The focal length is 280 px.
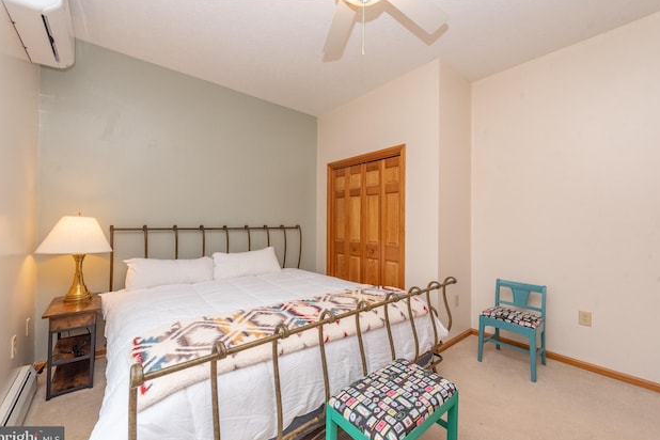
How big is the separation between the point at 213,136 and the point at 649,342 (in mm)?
4420

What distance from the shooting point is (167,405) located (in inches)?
39.4

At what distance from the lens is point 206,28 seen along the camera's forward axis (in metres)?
2.31

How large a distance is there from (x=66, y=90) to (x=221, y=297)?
228 centimetres

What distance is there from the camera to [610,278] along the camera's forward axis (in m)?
2.32

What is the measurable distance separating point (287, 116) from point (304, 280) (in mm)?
2370

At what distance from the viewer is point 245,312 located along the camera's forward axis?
1.67m

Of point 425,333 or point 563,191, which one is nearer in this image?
point 425,333

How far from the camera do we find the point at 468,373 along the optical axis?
2357 millimetres

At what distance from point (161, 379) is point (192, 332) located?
33cm

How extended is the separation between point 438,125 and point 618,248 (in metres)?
1.82

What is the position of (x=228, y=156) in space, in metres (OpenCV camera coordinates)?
(-1.21, -0.76, 3.34)

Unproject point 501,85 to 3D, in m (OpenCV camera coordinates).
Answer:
(1.83, -1.43, 2.97)

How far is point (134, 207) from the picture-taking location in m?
2.76

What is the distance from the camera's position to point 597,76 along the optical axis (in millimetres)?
2393

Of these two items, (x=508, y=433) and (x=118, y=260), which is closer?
(x=508, y=433)

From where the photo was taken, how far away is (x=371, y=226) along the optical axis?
3.44 meters

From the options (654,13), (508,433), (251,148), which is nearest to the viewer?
(508,433)

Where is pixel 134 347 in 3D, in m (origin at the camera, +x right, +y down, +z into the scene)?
(-0.88, 0.57, 1.25)

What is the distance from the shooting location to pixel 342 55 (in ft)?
8.81

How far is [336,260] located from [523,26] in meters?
3.10

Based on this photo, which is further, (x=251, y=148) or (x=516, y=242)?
(x=251, y=148)

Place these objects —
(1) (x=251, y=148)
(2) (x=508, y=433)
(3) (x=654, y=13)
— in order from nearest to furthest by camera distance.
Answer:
(2) (x=508, y=433), (3) (x=654, y=13), (1) (x=251, y=148)
